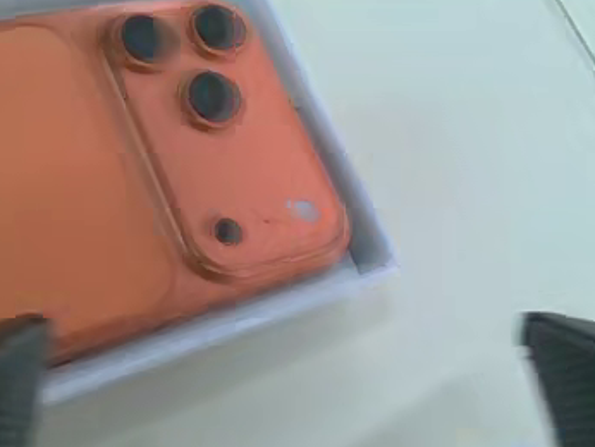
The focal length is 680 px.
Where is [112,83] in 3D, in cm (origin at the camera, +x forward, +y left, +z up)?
(15.5, 4.2, 3.2)

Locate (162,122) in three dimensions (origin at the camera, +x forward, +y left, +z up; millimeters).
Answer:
(154, 31, 23)

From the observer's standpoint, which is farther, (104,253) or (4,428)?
(104,253)

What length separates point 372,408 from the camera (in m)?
0.17

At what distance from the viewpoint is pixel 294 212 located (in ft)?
0.52

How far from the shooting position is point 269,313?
160 mm

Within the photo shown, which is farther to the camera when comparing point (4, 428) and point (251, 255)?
point (251, 255)

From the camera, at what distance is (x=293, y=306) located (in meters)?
0.17

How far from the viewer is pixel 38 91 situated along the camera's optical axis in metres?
0.15

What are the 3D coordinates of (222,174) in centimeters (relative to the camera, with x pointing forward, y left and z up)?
(15.5, 1.7, 1.1)

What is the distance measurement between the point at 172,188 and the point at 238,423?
0.06m

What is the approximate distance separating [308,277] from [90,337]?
0.196 ft

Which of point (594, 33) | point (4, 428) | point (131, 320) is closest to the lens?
point (4, 428)

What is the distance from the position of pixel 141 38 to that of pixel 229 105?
0.083 ft

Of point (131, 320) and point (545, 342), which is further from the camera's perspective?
point (131, 320)

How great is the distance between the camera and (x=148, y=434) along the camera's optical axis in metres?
0.14

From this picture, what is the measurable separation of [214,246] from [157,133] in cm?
2.9

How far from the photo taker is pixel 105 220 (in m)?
0.14

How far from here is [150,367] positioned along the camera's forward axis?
14.5 cm

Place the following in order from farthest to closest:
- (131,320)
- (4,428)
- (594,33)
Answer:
(594,33), (131,320), (4,428)

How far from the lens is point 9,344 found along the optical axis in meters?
0.08

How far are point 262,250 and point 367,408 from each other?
0.05 m
